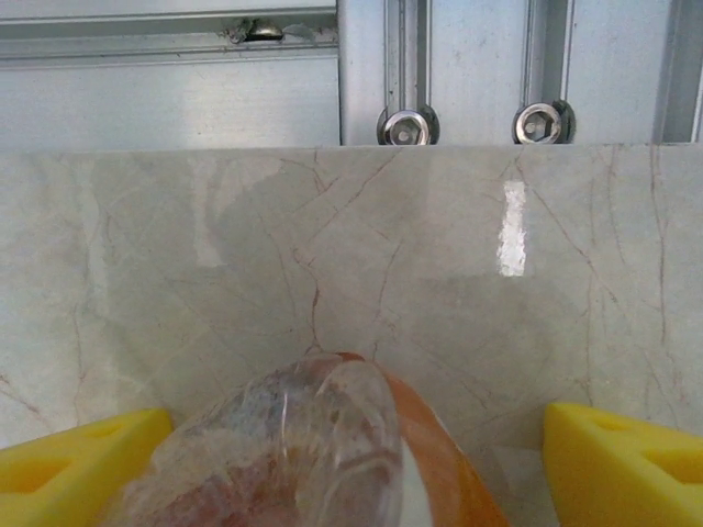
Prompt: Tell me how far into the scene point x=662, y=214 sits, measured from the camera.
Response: 0.084 m

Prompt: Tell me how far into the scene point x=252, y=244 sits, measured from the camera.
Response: 0.086 m

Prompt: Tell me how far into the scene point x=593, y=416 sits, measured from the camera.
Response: 0.081 m

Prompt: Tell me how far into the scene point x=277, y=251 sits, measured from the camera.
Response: 0.086 m

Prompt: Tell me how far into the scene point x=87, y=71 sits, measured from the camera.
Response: 0.086 m

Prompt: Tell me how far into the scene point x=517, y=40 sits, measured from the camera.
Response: 0.089 m

